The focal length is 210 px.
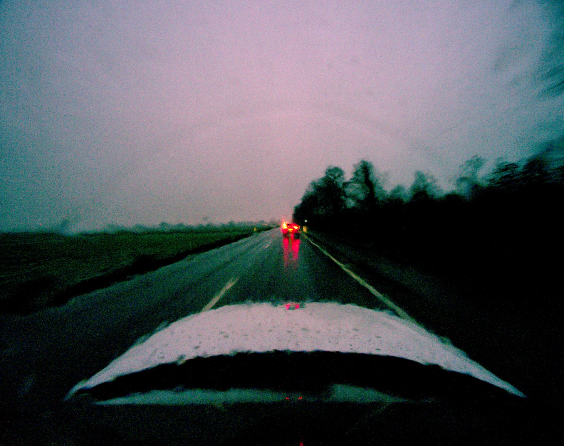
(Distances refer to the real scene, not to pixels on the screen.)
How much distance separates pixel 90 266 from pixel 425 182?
52.7 meters

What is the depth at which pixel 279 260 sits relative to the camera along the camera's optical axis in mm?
8709

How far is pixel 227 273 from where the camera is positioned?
653 centimetres

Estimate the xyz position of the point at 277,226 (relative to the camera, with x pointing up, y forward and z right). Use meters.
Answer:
(-0.51, 23.12, -0.88)

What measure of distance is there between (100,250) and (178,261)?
80.0 feet

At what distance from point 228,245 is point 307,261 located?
1025 cm

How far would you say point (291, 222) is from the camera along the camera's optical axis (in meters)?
23.2

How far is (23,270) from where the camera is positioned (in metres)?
14.6

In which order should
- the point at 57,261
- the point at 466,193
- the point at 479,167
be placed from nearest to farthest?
the point at 466,193 → the point at 57,261 → the point at 479,167

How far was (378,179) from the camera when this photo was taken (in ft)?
94.7

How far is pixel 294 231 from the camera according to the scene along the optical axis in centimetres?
2311

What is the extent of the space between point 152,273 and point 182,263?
2106 millimetres

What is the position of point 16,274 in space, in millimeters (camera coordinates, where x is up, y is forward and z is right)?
(-3263, 13287, -16985)

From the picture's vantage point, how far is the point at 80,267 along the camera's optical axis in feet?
48.9

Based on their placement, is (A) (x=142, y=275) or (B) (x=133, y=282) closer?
(B) (x=133, y=282)

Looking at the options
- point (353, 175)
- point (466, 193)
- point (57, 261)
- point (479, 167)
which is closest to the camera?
point (466, 193)

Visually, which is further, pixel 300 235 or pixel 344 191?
pixel 344 191

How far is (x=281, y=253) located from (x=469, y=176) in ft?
137

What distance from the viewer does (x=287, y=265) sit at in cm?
757

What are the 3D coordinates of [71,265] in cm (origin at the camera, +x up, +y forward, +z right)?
(-322, 1568, -1590)

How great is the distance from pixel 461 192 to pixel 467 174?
36.9m

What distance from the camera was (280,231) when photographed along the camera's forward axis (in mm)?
23151

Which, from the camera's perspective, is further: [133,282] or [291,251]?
[291,251]
